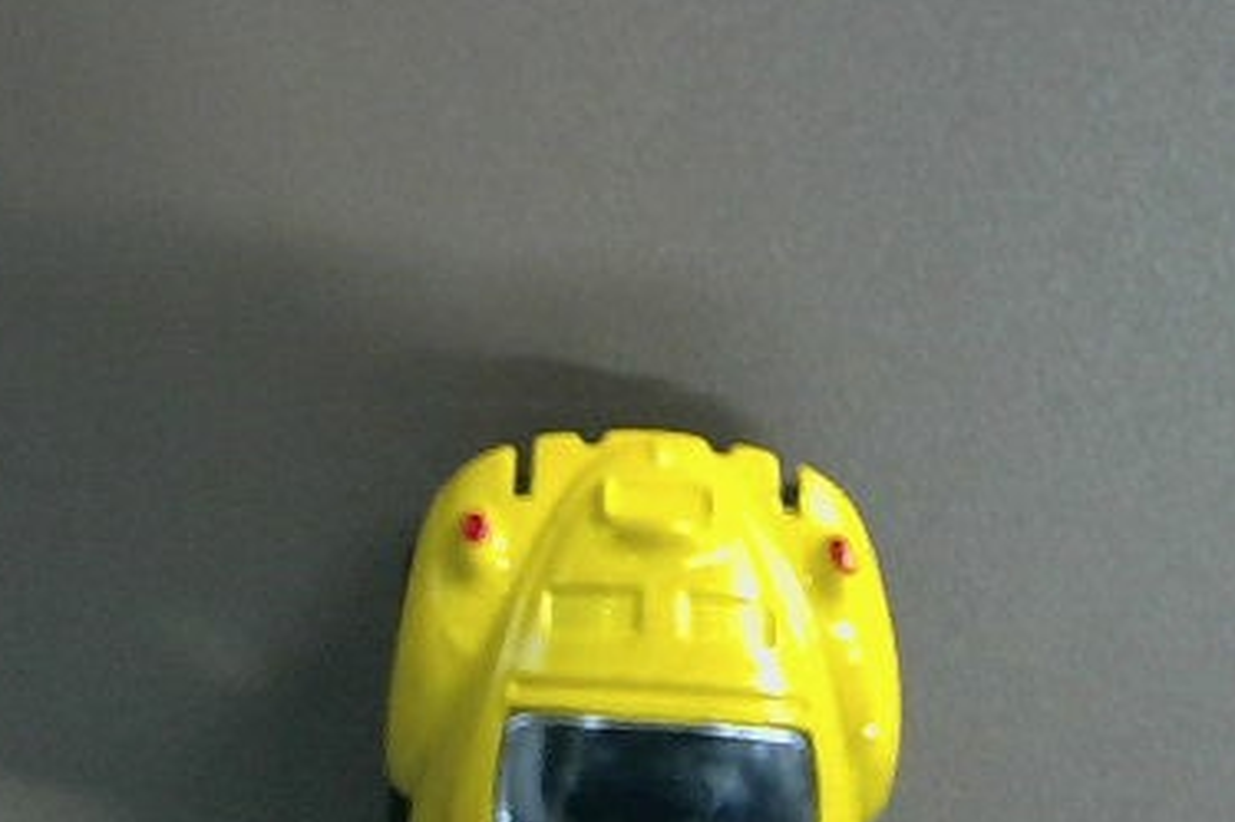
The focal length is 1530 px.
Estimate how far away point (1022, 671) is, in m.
0.157
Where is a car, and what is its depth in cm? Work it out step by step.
Location: (645, 724)
Edges: (391, 708), (899, 708)
Apparent span = 899 - 391 = 508 px
Real span ≈ 4.5 cm
Depth = focal length * real span / apparent span = 1530 * 4.5 / 508 = 13.6 cm
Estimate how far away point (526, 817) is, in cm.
12.4
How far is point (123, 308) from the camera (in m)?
0.153
